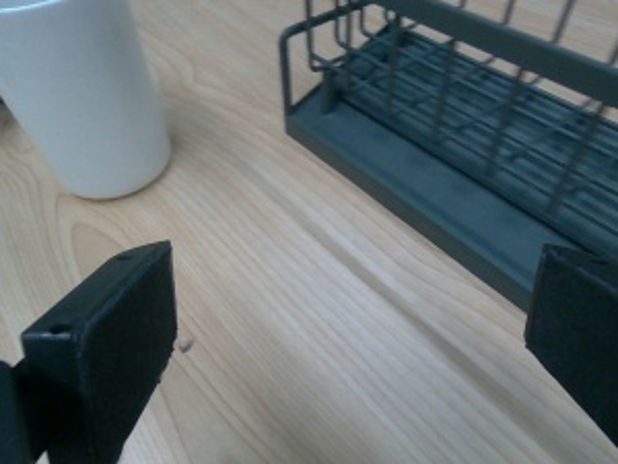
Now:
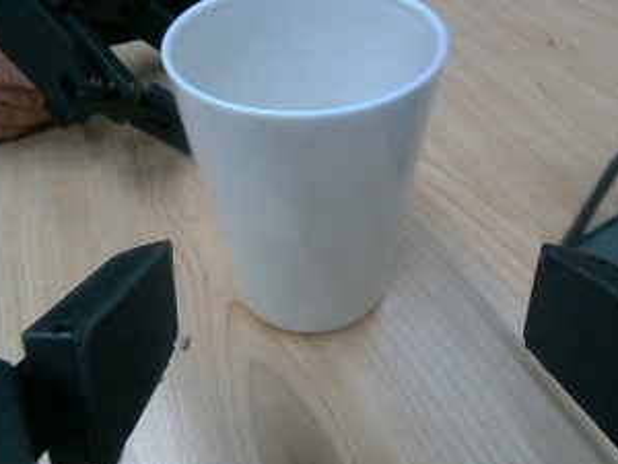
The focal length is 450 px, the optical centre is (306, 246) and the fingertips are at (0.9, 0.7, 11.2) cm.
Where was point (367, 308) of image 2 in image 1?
[156, 174]
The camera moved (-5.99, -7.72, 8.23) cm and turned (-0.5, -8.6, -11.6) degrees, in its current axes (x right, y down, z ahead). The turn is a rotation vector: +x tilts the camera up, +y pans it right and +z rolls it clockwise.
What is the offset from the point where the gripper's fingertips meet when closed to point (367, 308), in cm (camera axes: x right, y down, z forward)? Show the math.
In image 1: (156, 174)
Lens distortion: small
With the camera's turn undone = (156, 174) rotated by (0.5, 8.6, 11.6) degrees = (244, 151)
Disparity in y = 151 - 308 = -157 px
Pixels from centre = 151 - 246 = -95 px
Depth = (focal length × move down - pixels from centre × move ahead) / disparity = (450 × (-7.72) - (-95) × 8.23) / (-157) = (-3474 - (-781.85)) / (-157) = -2692.15 / (-157) = 17.1 cm
Right of the camera = (x - centre x) × depth / focal length = (367 - 306) × 17.1 / 450 = 2.3 cm
Down from the camera = (y - centre y) × depth / focal length = (308 - 246) × 17.1 / 450 = 2.4 cm
Offset = (right, down, depth) - fingertips = (2.3, 2.4, 17.1) - (0.9, 0.7, 11.2) = (1.4, 1.7, 5.9) cm
Is that point where the fingertips would close? no
